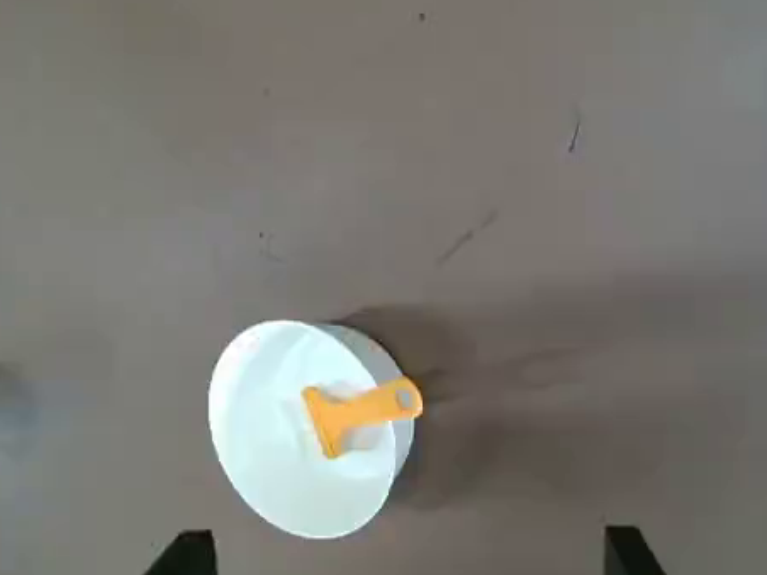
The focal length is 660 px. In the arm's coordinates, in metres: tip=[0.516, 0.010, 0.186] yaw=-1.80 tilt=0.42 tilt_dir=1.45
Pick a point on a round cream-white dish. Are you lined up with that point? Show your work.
Round cream-white dish: at (311, 453)
Going straight down, the gripper lands at: (589, 355)
Offset right in the image ≈ -0.161 m
Offset up in the image ≈ -0.071 m
Image right, in the arm's axes = (cos(yaw), sin(yaw)) = (cos(-1.80), sin(-1.80)) = (-0.227, -0.974)
Image up, in the arm's axes = (-sin(yaw), cos(yaw)) = (0.974, -0.227)
Move = offset right × image right + offset up × image up = -0.161 × (-0.227, -0.974) + (-0.071) × (0.974, -0.227) = (-0.033, 0.173) m
New position = tip + move = (0.516, 0.010) + (-0.033, 0.173) = (0.483, 0.183) m
Length of the move = √((-0.033)² + 0.173²) = 0.176 m
Lined up (within 0.02 m)? 0.176 ≥ 0.02, so no
